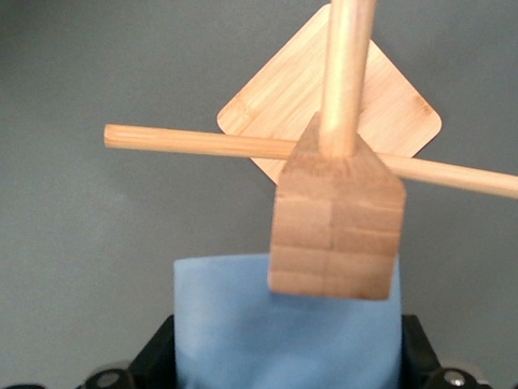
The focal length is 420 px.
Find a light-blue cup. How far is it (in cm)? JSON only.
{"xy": [279, 369], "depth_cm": 11.3}
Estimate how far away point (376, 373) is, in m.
0.117
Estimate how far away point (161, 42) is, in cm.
40.2
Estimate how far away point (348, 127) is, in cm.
10.1
